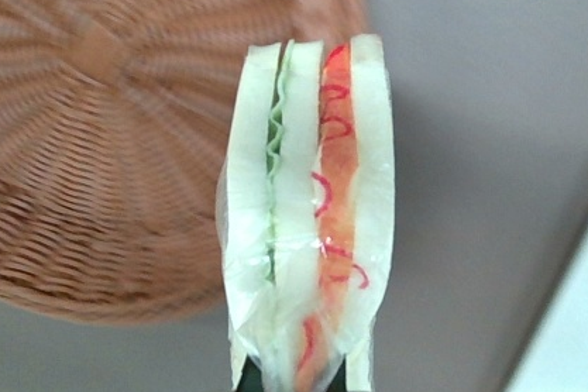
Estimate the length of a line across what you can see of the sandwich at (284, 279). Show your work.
Actual size ≈ 4.3 cm
Endpoints: (224, 279), (388, 279)
Size in the image = 388 - 224 = 164 px
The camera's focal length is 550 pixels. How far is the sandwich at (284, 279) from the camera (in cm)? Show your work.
Distance from the camera = focal length * actual size / size in the image = 550 * 4.3 / 164 = 14.4 cm
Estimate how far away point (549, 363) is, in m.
0.36
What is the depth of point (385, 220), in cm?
14.7
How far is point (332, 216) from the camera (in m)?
0.15
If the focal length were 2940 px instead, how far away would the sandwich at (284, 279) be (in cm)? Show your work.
Distance from the camera = focal length * actual size / size in the image = 2940 * 4.3 / 164 = 77.1 cm
